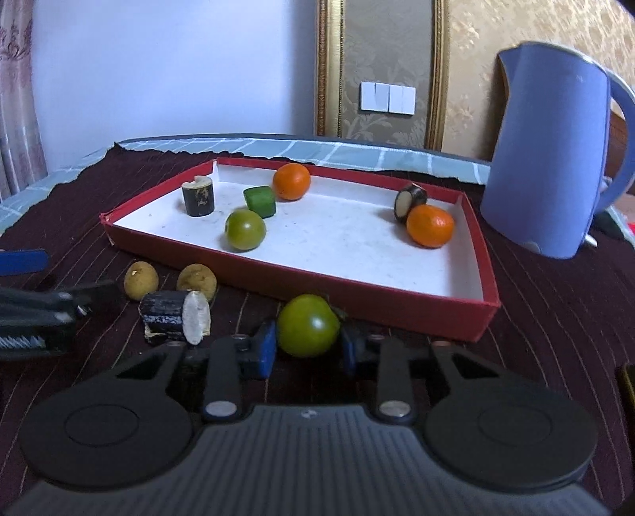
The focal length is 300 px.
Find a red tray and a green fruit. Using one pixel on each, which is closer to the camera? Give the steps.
Red tray: pixel (338, 242), depth ≈ 25.7 cm
Green fruit: pixel (307, 325), depth ≈ 12.8 cm
Compare the depths: 12.8 < 25.7
Closer: green fruit
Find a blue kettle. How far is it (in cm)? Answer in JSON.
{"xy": [543, 197], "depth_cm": 23.4}
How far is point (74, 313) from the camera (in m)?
0.116
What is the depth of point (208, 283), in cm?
18.7
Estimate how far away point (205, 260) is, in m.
0.196
